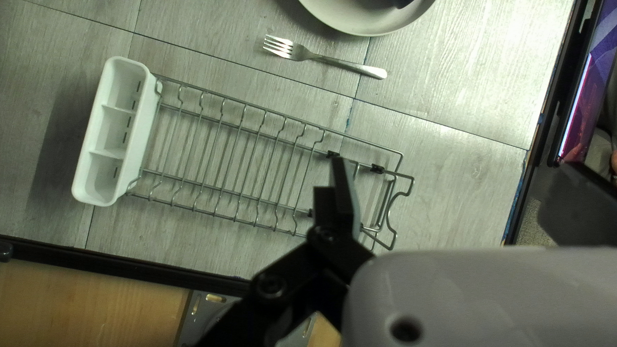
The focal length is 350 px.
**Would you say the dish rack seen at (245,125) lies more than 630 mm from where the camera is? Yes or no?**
No.

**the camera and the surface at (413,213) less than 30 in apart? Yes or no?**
Yes.

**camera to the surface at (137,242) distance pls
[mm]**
475 mm.

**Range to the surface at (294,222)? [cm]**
50.7 cm.

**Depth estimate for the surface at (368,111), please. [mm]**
509 mm.

